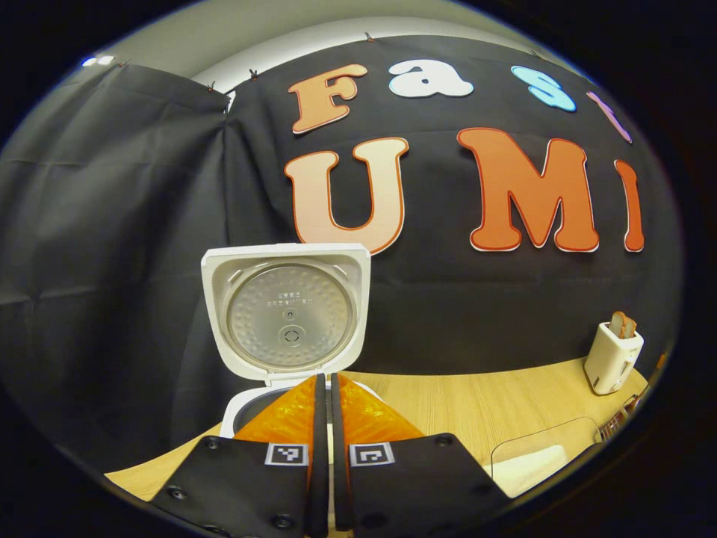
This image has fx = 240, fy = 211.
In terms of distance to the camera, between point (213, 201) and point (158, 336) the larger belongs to point (213, 201).
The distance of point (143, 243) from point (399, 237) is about 65.0 centimeters.
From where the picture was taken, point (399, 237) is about 48.9 centimeters away.
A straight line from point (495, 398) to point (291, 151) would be 91.4 centimeters long.
